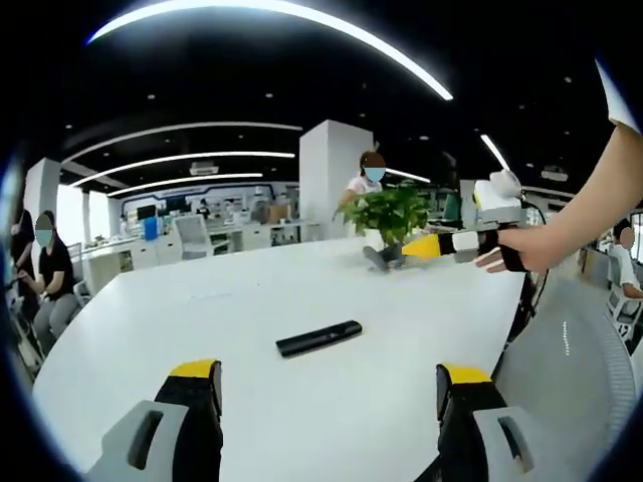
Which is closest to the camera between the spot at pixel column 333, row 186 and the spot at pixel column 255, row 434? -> spot at pixel column 255, row 434
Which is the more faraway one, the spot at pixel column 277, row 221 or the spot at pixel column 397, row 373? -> spot at pixel column 277, row 221
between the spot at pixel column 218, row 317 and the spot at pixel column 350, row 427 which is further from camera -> spot at pixel column 218, row 317
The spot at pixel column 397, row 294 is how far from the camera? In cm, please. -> 52.2
